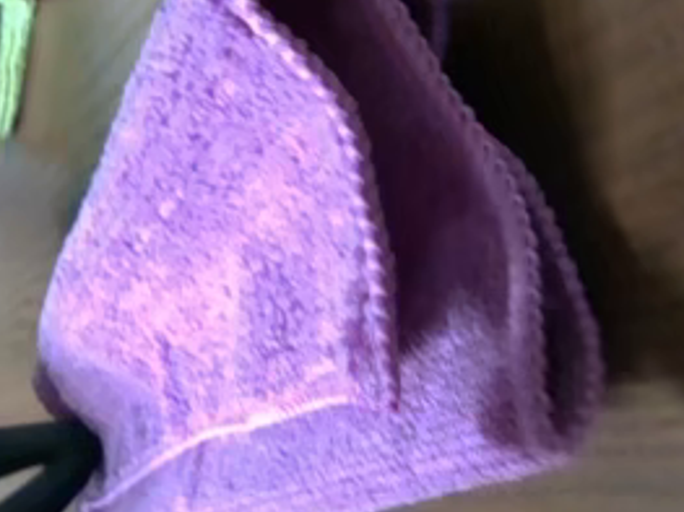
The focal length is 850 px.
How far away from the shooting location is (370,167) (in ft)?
0.364

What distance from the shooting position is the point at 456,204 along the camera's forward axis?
0.366 feet

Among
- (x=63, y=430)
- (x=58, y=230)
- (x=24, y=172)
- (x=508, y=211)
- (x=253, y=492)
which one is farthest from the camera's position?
(x=24, y=172)

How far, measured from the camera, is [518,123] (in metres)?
0.126

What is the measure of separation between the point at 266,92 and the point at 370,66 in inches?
0.60

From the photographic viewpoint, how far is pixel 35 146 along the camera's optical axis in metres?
0.466

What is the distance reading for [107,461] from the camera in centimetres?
32.2

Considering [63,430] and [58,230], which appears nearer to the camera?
[63,430]

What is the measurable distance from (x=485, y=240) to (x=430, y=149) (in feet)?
0.048

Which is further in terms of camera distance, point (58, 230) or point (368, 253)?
point (58, 230)

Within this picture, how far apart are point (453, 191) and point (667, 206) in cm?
2.8

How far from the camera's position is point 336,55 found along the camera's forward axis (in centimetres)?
11.9

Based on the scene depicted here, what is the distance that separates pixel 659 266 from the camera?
103 mm

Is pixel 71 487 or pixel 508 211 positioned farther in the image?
pixel 71 487

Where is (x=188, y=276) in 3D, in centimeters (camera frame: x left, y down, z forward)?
(3.1, 0.5, 18.5)

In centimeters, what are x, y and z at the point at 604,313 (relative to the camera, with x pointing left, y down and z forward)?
(-3.6, 0.8, 11.2)

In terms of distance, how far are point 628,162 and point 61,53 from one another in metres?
0.342

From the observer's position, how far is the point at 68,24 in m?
0.381

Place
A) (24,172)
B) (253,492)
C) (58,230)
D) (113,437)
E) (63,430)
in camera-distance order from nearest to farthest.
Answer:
(253,492) < (113,437) < (63,430) < (58,230) < (24,172)

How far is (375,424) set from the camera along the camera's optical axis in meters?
0.132

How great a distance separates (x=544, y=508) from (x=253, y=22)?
8.2 cm

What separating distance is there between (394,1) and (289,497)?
96 mm

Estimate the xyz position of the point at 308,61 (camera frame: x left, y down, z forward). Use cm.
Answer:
(0.4, -2.5, 11.2)
